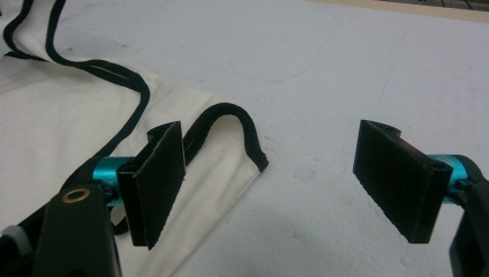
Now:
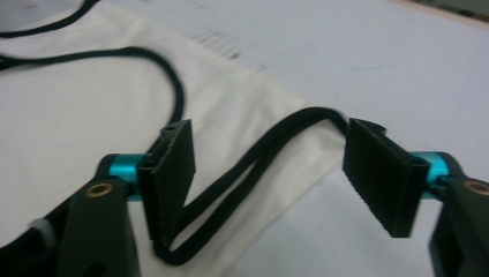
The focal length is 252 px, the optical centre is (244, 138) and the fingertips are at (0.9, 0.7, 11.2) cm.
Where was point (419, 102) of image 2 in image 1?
[339, 104]
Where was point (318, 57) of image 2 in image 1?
[239, 75]
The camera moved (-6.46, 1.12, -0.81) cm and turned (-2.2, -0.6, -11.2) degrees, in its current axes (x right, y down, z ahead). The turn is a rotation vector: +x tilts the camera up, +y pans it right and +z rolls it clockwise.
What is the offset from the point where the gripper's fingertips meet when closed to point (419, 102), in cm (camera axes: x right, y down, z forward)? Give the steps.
Same point in image 1: (339, 104)
Lens distortion: small
Without the rotation = (339, 104) rotated by (2.2, 0.6, 11.2) degrees = (348, 114)
Disparity in x = 348 - 419 = -71 px
Pixels from centre = 348 - 244 = 104 px
Depth = (focal length * move right - pixels from centre * move ahead) / disparity = (252 * (-6.46) - 104 * (-0.81)) / (-71) = (-1627.92 - (-84.24)) / (-71) = -1543.68 / (-71) = 21.7 cm
Right of the camera: about 15.2 cm
Down from the camera: about -3.2 cm
From the fingertips = (right, down, depth) - fingertips = (15.2, -3.2, 21.7) - (0.9, 0.7, 11.2) = (14.3, -3.9, 10.5) cm
Is that point where the fingertips would close? no
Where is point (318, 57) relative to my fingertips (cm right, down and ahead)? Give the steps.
Same point in image 1: (239, 75)
Lens distortion: small
Without the rotation = (239, 75) rotated by (2.2, 0.6, 11.2) degrees = (255, 65)
Disparity in x = 255 - 318 = -63 px
Pixels from centre = 255 - 244 = 11 px
Depth = (focal length * move right - pixels from centre * move ahead) / disparity = (252 * (-6.46) - 11 * (-0.81)) / (-63) = (-1627.92 - (-8.91)) / (-63) = -1619.01 / (-63) = 25.7 cm
Right of the camera: about 7.7 cm
Down from the camera: about -8.3 cm
From the fingertips = (right, down, depth) - fingertips = (7.7, -8.3, 25.7) - (0.9, 0.7, 11.2) = (6.8, -9.0, 14.5) cm
Is that point where the fingertips would close? no
